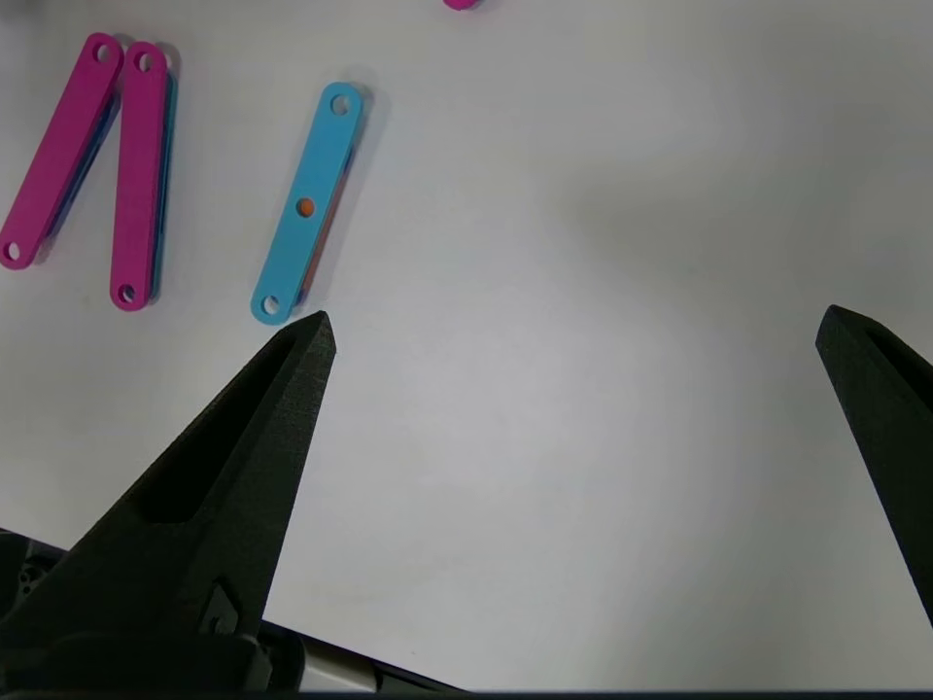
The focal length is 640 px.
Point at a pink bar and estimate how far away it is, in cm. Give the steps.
Position in the image: (145, 90)
Edges: (130, 310), (148, 43)
Span in pixels = √((148 − 130)² + (310 − 43)²) = 268 px
Real span ≈ 12.9 cm
Distance = focal length × real span ÷ span in pixels = 640 × 12.9 ÷ 268 = 30.8 cm
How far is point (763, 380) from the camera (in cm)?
29.5
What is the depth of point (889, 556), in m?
0.30
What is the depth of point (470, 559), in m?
0.33
